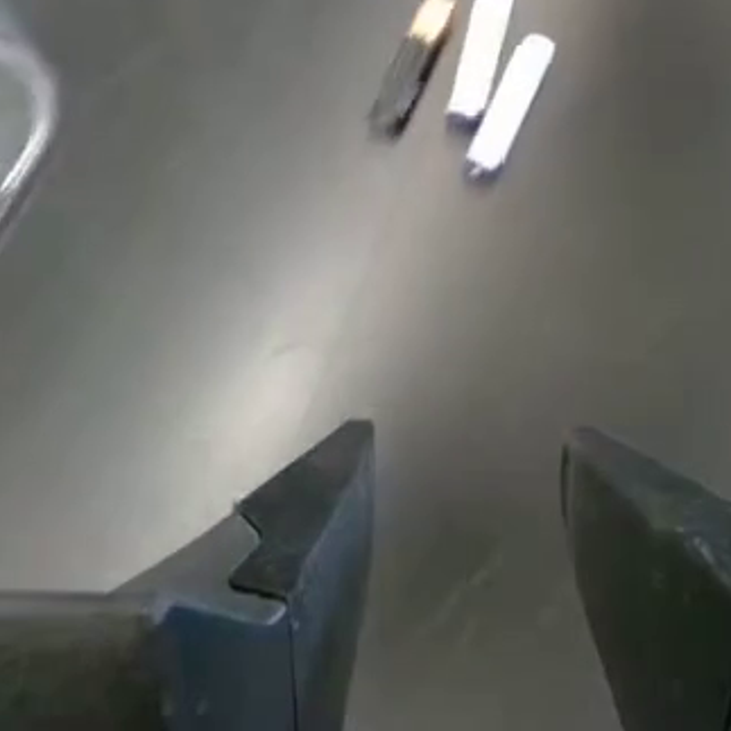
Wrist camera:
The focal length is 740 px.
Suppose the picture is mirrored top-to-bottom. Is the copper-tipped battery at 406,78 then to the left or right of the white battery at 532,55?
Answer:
Left
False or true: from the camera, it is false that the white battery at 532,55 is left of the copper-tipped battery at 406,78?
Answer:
True
